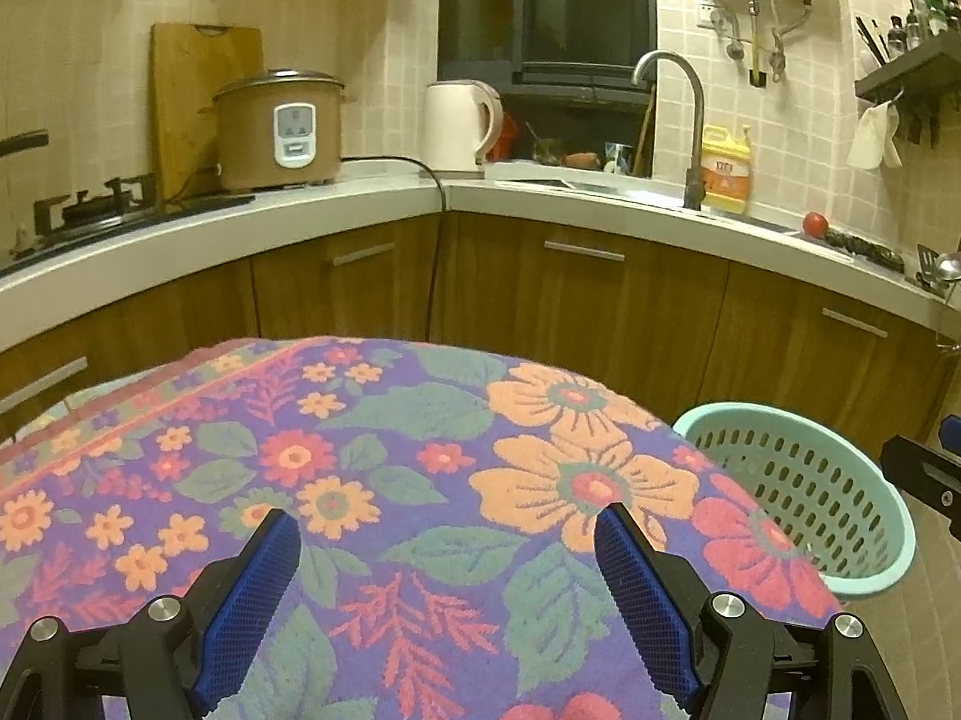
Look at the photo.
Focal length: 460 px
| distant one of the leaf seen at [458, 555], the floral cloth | the leaf |
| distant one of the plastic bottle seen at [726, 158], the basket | the plastic bottle |
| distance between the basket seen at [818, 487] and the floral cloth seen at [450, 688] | 48.3 centimeters |
